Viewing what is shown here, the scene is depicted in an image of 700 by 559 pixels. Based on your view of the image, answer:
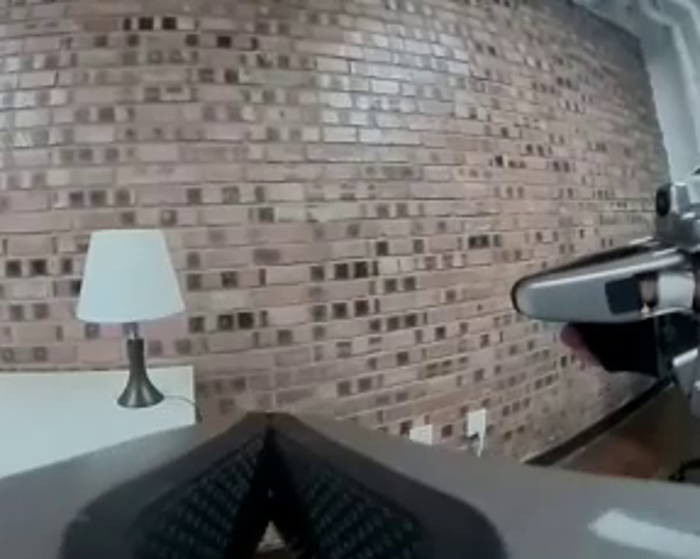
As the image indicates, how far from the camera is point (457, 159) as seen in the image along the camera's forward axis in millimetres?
1317

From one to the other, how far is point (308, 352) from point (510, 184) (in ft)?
3.378

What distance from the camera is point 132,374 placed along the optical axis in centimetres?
66.6

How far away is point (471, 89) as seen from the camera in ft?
4.425

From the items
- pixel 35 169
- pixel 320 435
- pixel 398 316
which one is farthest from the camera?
pixel 398 316

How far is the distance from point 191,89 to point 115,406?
0.869m

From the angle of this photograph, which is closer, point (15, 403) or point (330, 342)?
point (15, 403)

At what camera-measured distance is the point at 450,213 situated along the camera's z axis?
1307 millimetres

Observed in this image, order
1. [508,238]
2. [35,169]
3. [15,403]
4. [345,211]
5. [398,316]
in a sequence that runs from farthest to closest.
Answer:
[508,238] → [398,316] → [345,211] → [35,169] → [15,403]

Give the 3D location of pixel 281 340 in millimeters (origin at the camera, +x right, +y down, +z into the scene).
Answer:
(-196, 182, 1066)

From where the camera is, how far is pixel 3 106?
664 mm

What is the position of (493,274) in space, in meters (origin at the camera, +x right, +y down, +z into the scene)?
(0.548, -0.012, 1.412)

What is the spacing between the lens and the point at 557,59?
1.616 m

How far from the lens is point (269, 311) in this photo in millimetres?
1045

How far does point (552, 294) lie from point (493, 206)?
4.228 ft

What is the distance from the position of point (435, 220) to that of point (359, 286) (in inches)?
14.38

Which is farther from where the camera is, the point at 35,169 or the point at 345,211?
the point at 345,211

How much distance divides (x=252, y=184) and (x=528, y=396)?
140.4 centimetres

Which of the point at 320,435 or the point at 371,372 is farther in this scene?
the point at 371,372

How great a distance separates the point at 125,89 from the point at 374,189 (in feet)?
2.701

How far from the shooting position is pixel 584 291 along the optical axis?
20.9 cm

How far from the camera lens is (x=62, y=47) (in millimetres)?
720

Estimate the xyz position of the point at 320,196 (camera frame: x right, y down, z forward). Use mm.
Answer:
(-84, -251, 1093)
